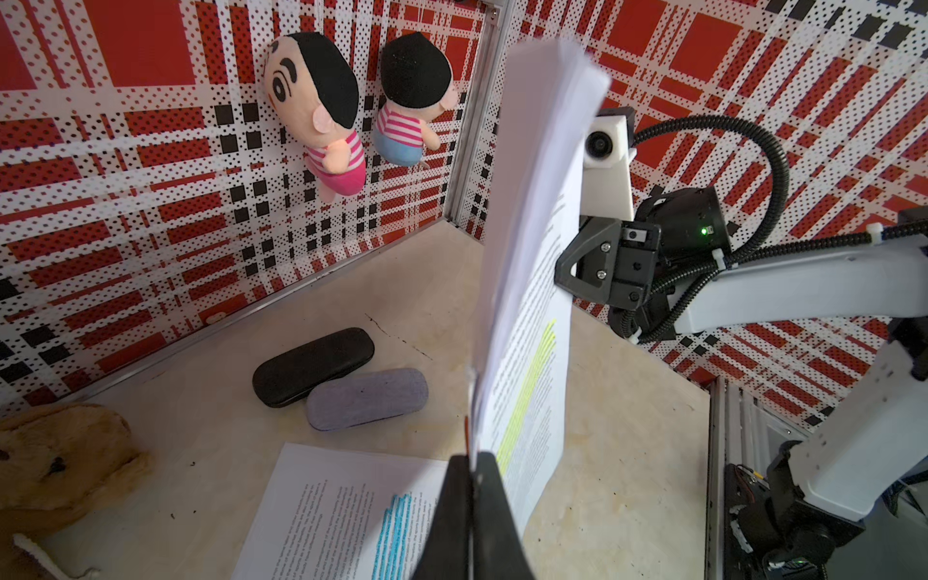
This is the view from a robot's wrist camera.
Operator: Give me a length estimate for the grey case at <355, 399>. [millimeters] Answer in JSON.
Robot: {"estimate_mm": 157}
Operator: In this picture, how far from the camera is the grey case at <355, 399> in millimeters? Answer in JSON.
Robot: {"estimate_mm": 430}
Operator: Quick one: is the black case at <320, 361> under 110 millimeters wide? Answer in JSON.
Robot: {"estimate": true}
